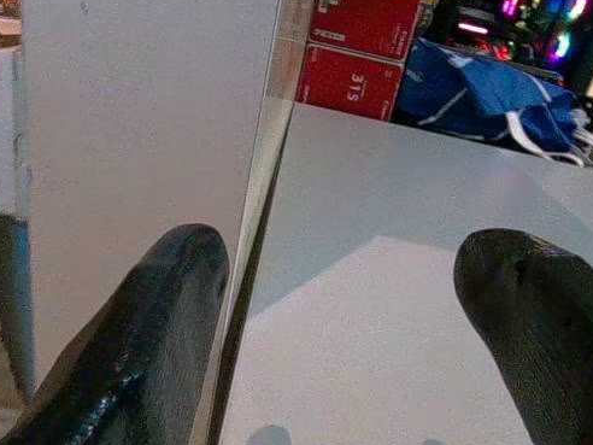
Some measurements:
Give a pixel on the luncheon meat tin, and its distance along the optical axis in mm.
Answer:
not in this picture
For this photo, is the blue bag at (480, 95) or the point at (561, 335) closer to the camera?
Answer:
the point at (561, 335)
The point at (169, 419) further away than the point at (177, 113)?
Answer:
no
